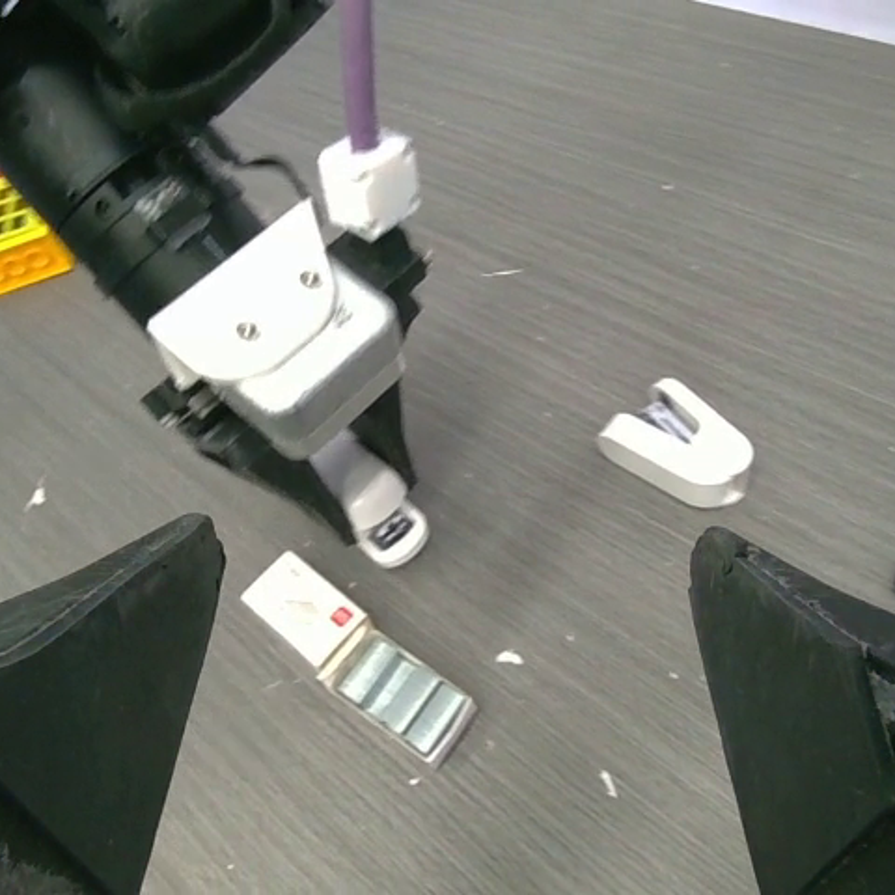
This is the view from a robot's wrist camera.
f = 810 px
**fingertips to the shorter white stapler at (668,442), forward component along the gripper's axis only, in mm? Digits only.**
153

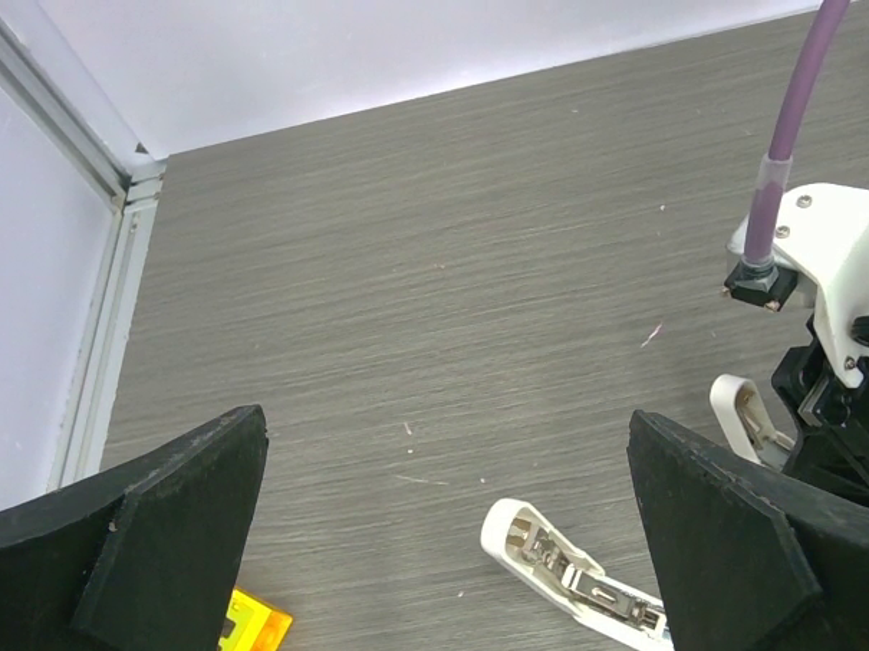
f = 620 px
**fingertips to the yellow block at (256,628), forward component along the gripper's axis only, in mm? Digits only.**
23

